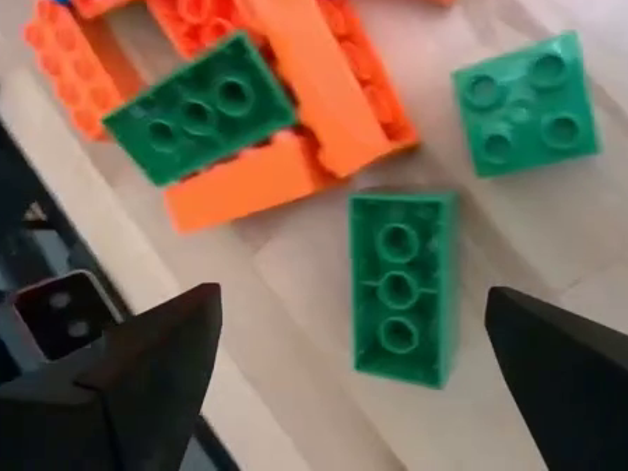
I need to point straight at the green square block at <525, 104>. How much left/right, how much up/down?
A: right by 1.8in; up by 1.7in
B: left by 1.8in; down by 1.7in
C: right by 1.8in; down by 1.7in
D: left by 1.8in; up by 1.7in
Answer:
A
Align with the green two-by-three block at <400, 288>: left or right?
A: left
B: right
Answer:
B
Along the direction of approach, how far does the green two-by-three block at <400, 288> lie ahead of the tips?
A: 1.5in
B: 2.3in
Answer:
A
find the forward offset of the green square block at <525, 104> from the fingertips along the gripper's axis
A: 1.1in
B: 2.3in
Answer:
A
